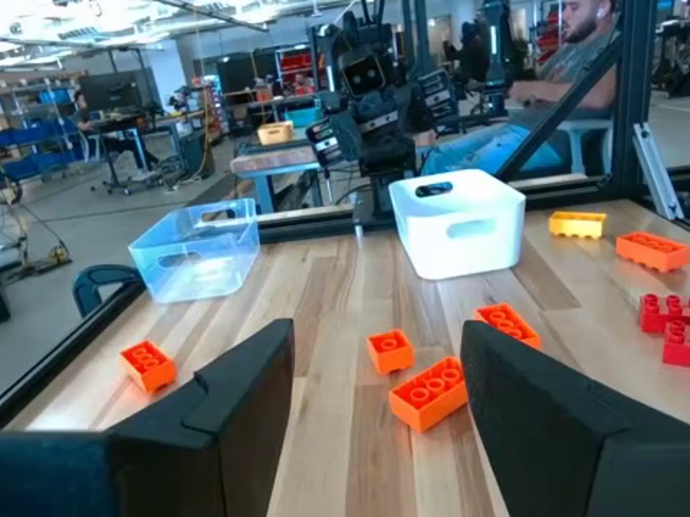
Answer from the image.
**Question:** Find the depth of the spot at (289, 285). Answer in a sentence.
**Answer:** Measured from the camera, the spot at (289, 285) is 61.7 cm away.

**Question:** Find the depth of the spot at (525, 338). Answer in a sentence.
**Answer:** Measured from the camera, the spot at (525, 338) is 37.6 cm away.

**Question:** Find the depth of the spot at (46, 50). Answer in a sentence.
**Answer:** Measured from the camera, the spot at (46, 50) is 422.3 cm away.

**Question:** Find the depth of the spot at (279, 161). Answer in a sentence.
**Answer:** Measured from the camera, the spot at (279, 161) is 186.2 cm away.

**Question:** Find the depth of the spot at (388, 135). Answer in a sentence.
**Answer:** Measured from the camera, the spot at (388, 135) is 59.1 cm away.

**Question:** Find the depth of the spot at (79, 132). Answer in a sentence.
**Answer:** Measured from the camera, the spot at (79, 132) is 438.2 cm away.

